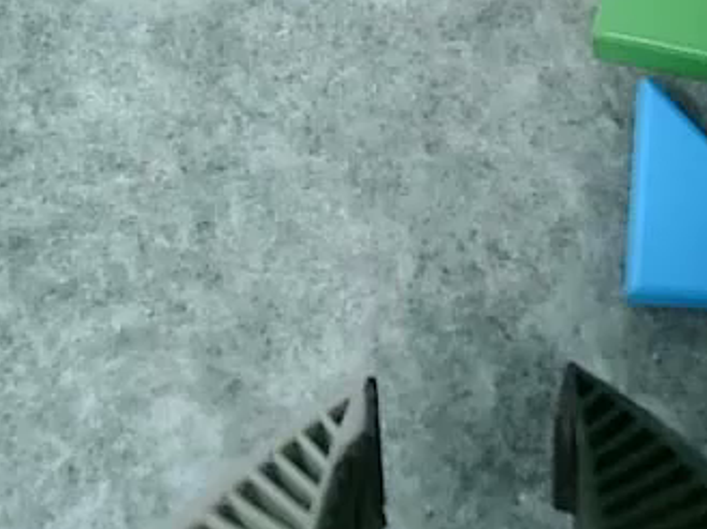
Could you estimate how far the spot at (598,205) is from the camera? Tell me briefly.
Answer:
Roughly 0.149 m from the viewpoint.
What's the z-distance of the spot at (600,306) from the camera? Answer in a sentence.
Answer:
Its depth is about 0.147 m.
Tell me the distance from the viewpoint to the spot at (357,7). Tell me briefly.
Answer:
Somewhere near 0.163 m.
From the camera, how far is the spot at (641,59)? Tell me briefly.
Answer:
Roughly 0.134 m.
Could you check if the spot at (441,463) is closer to the camera than 0.4 m? (yes/no)
Answer:
yes
